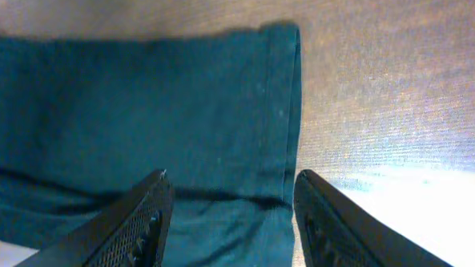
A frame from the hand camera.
Please estimate how far the black fabric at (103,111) lies ahead of the gripper tips along its pointing axis. In cm, please. Return JSON.
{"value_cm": 19.8}
Determine the left-right offset of the black fabric from the fingertips. In cm, please. Return JSON. Count right as positive.
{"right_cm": -14.7}
